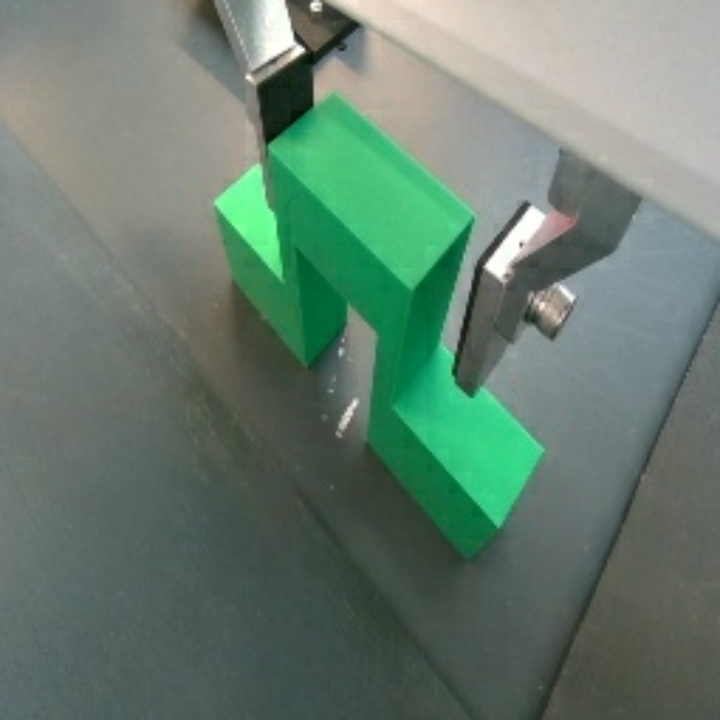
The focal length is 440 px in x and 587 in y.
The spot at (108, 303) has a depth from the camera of 20.4 cm.
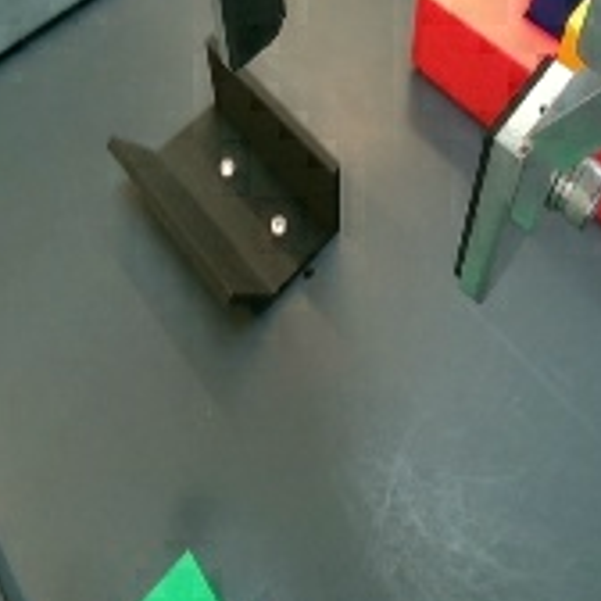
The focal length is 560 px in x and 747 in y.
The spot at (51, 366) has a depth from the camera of 33.4 cm.
